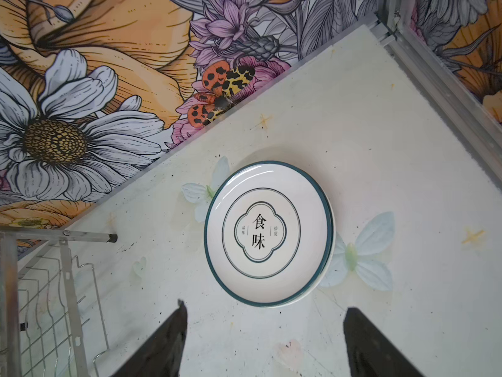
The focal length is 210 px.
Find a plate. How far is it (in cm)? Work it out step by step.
Location: (270, 220)
Edges: (204, 233), (334, 233)
Size in pixels = 334 - 204 = 130 px
True size ≈ 18.3 cm
Depth = focal length · true size / size in pixels = 210 · 18.3 / 130 = 29.6 cm
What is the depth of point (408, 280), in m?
0.238
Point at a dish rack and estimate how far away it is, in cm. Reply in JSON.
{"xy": [28, 326], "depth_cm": 47.6}
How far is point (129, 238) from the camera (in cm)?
41.7
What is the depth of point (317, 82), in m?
0.338
